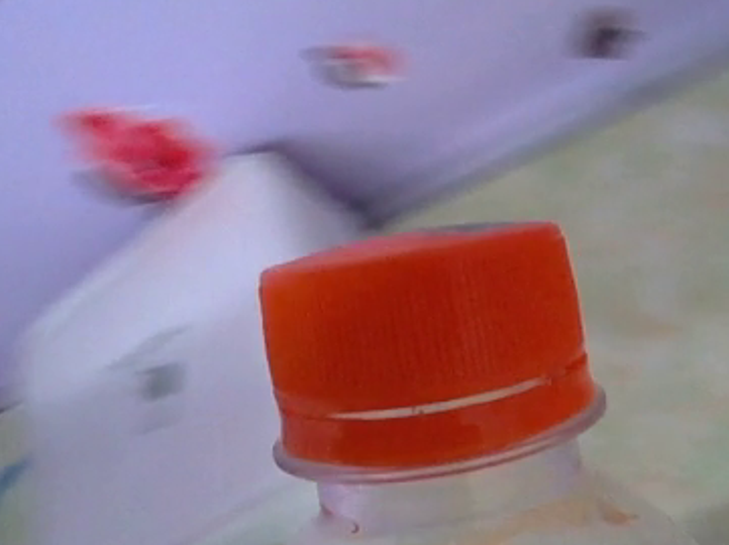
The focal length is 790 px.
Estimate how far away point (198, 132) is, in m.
0.490
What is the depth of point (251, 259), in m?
0.466
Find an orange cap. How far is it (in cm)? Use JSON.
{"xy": [425, 354], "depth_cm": 6.8}
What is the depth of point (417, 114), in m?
0.502
